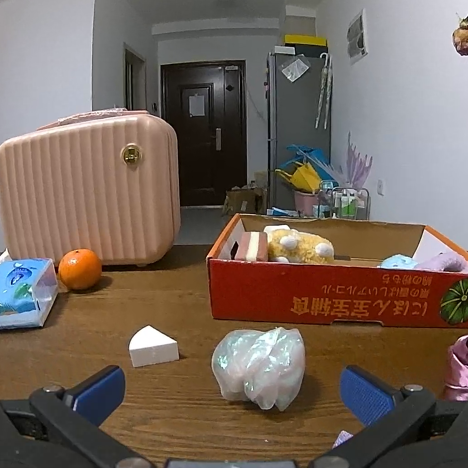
To tow the blue tissue pack seen at (2, 295) over to the white wedge sponge seen at (153, 347), which way should the robot drag it, left or right? right
Moving the pink ribbed case seen at (86, 191) the greatest distance sideways to touch a side border, which border, right or left, would it touch? right
After a horizontal flip of the image, would the yellow plush seen at (299, 245) sit on the left side of the blue tissue pack seen at (2, 295)? yes
Which way should the pink ribbed case seen at (86, 191) be pushed to move it toward the middle of the photo, left or right? right
If the screen darkens row by row starting at the bottom, which of the white wedge sponge seen at (153, 347) or the yellow plush seen at (299, 245) goes dark first? the white wedge sponge
Once the photo is flipped left to right, which side of the frame holds the white wedge sponge seen at (153, 347), right or left? right
